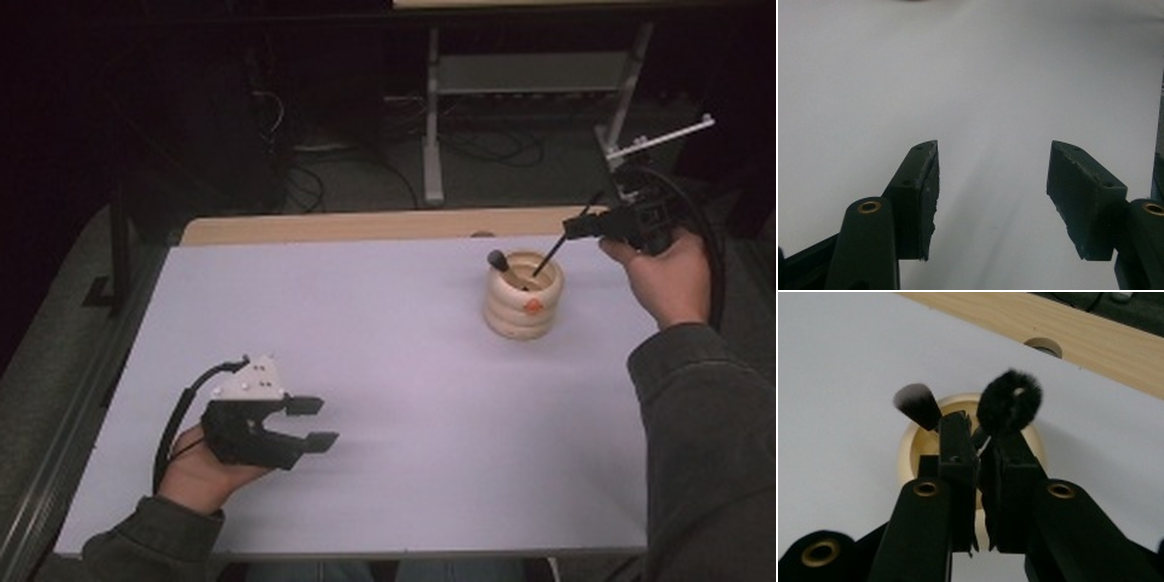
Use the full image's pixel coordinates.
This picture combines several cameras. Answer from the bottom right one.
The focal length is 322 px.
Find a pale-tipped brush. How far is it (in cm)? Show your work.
Location: (916, 405)
Opposite edges: (909, 419), (931, 392)
Size in pixels = √((931 − 909)² + (419 − 392)²) = 35 px
Physical size ≈ 2.2 cm
Distance = focal length × physical size ÷ size in pixels = 322 × 2.2 ÷ 35 = 20.2 cm
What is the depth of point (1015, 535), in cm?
7.9
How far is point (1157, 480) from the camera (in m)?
0.273
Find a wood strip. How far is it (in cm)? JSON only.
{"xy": [1074, 325], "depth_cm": 39.2}
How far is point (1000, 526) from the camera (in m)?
0.078
